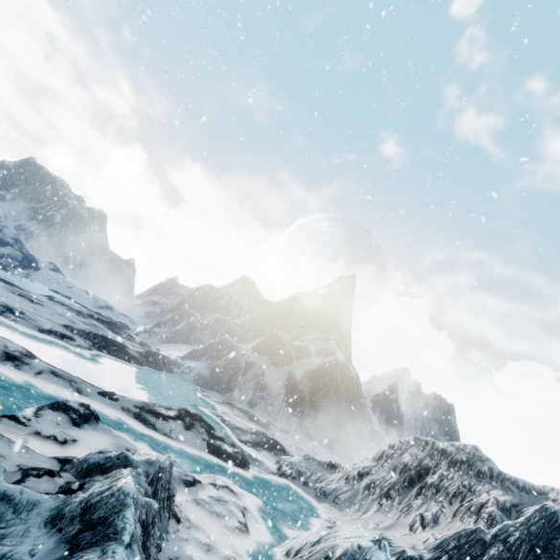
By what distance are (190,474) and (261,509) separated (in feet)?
10.2

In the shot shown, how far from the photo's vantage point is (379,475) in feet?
48.9

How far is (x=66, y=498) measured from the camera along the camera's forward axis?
14.4 ft

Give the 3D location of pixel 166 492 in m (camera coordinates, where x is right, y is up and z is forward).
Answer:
(-2.26, -4.23, 6.13)

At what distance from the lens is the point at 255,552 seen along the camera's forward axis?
7450mm

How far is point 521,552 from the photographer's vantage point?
8352 millimetres

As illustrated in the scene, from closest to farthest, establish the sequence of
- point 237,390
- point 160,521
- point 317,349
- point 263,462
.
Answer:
1. point 160,521
2. point 263,462
3. point 237,390
4. point 317,349

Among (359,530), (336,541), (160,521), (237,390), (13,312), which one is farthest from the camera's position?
(237,390)

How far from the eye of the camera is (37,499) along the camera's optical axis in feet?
14.0

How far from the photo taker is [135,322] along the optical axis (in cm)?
6581

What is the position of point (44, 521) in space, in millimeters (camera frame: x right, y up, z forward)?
(-3057, -3138, 3995)

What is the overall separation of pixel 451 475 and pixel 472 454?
5.18ft

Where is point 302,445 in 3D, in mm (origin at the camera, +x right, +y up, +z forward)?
(1976, -14717, 27466)

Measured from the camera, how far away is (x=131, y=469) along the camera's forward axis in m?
5.34

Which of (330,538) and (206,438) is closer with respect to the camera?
(330,538)

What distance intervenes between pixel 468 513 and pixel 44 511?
14.1 metres

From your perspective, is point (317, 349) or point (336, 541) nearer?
point (336, 541)

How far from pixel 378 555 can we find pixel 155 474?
505 centimetres

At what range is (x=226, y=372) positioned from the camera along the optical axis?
3374 centimetres

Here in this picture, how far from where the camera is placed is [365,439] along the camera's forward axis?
120 ft

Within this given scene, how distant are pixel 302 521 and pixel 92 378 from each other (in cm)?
1124

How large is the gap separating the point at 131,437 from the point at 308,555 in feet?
20.5

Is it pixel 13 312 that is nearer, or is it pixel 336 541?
pixel 336 541
